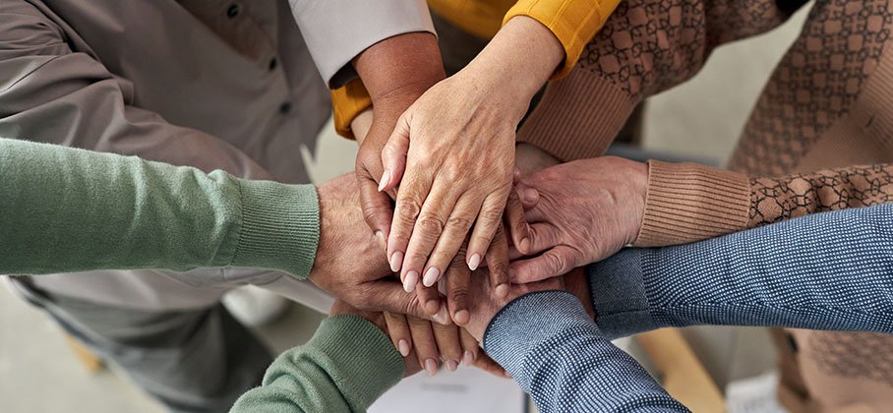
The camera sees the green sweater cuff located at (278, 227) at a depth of ninety-two centimetres.
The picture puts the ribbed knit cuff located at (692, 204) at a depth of ninety-five centimetres.
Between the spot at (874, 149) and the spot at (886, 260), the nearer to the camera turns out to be the spot at (886, 260).
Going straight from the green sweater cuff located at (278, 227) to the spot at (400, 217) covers ten centimetres.
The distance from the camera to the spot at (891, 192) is ninety-four centimetres.
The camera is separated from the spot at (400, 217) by ninety-two centimetres.
